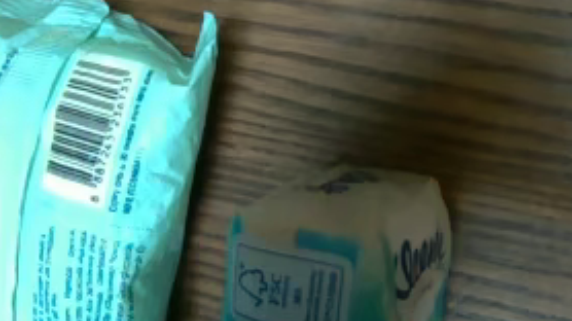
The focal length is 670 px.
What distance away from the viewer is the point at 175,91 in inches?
5.09

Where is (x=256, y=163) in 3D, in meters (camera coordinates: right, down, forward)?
(-0.006, 0.001, 0.150)

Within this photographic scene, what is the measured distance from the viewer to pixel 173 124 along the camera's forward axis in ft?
0.427

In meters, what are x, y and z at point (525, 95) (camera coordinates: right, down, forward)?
(0.048, -0.013, 0.129)

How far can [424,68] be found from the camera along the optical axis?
5.33 inches

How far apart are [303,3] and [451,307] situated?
72mm

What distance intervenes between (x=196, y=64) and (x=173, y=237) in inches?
1.46

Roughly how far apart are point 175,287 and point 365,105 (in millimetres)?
64

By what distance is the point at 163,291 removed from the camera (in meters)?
0.146

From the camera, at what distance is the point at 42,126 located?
0.447 feet

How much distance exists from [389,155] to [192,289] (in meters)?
0.058

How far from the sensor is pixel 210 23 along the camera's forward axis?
0.136 m

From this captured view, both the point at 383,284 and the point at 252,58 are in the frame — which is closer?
the point at 383,284

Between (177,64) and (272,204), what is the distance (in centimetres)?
4.9

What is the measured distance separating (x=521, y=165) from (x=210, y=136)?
0.068 m

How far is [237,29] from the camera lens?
0.148m

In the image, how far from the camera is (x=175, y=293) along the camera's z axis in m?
0.162

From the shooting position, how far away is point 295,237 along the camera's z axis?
0.303ft

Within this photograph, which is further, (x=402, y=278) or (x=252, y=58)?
(x=252, y=58)

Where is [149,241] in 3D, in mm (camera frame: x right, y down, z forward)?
(-27, 16, 135)

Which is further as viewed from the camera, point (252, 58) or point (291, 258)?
point (252, 58)
